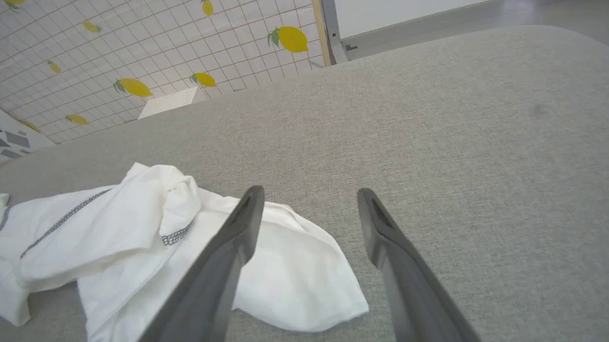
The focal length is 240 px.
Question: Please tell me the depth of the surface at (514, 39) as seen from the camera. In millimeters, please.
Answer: ~277 millimeters

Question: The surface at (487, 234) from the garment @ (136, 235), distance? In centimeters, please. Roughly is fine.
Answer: ~24 centimeters

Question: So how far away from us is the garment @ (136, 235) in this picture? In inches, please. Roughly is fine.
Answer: ~7 inches

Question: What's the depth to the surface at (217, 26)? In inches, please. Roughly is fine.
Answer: ~28 inches

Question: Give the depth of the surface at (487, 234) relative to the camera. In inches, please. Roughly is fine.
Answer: ~6 inches

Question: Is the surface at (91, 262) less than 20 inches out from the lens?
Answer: yes

